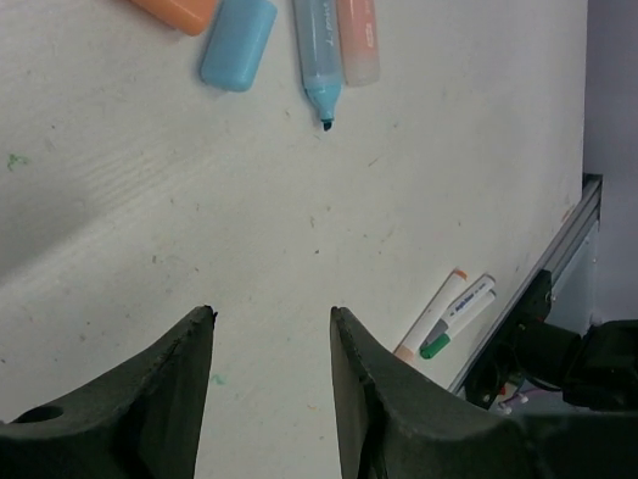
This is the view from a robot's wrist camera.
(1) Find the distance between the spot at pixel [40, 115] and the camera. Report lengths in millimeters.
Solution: Around 167 millimeters
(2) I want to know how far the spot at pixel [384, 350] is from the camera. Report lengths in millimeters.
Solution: Around 109 millimeters
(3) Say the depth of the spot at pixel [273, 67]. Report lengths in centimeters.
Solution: Around 23.8 centimeters
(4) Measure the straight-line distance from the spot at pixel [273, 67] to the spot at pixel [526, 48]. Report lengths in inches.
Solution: Around 12.2 inches
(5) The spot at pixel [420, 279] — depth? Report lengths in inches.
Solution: Around 15.4 inches
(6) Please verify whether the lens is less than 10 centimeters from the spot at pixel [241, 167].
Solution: No
